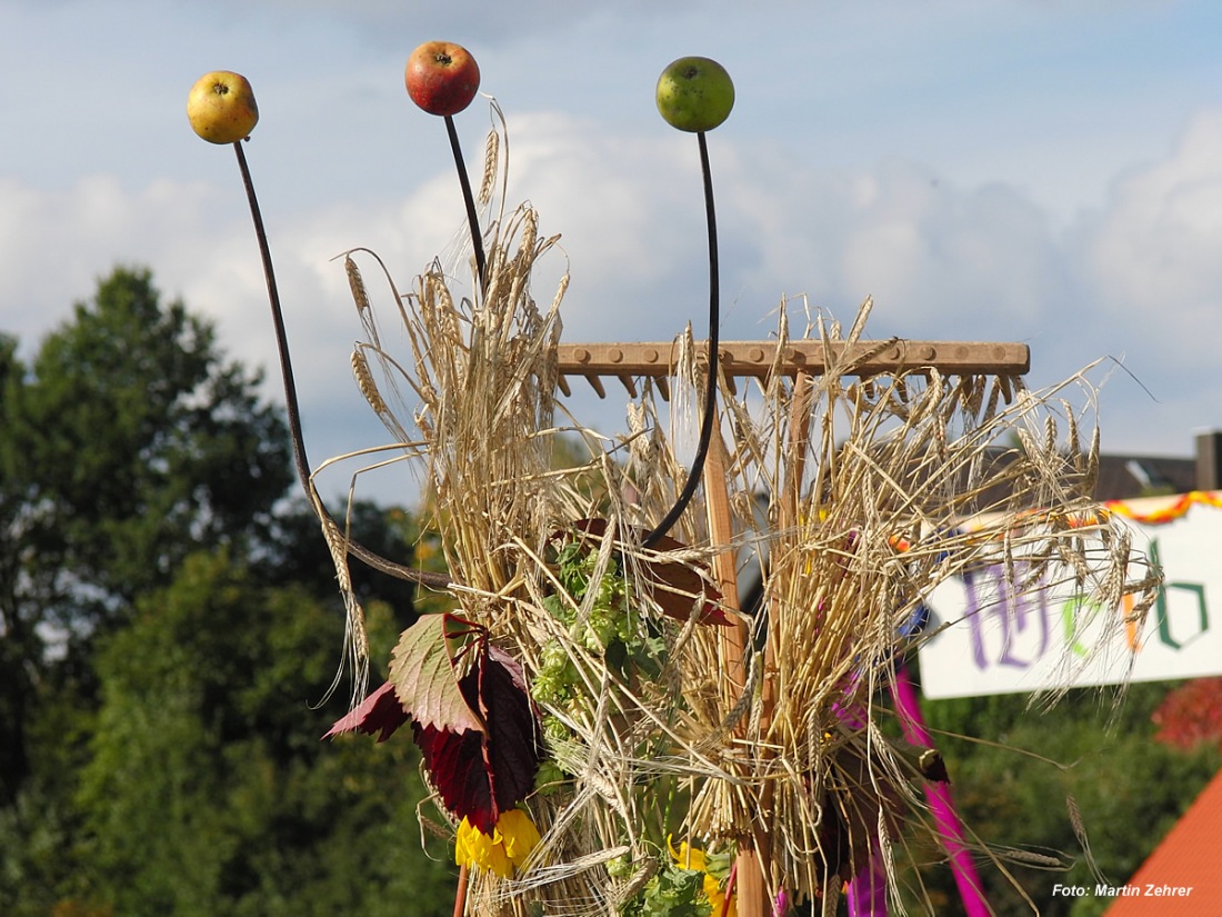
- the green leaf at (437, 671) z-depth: 1.92m
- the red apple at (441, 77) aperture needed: 0.07m
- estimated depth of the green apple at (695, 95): 1.83m
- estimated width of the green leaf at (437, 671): 0.07m
